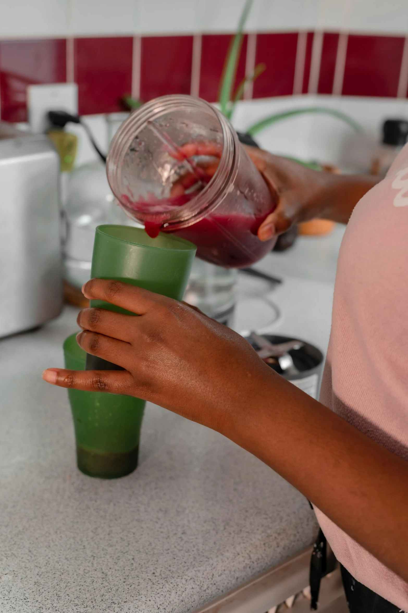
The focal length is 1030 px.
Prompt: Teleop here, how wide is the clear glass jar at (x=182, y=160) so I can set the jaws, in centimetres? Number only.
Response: 11.2

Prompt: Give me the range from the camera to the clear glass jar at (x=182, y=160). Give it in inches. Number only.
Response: 36.9

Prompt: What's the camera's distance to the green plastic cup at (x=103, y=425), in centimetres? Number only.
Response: 84.2

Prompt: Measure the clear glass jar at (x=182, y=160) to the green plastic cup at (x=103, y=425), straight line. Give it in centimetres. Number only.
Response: 25.7

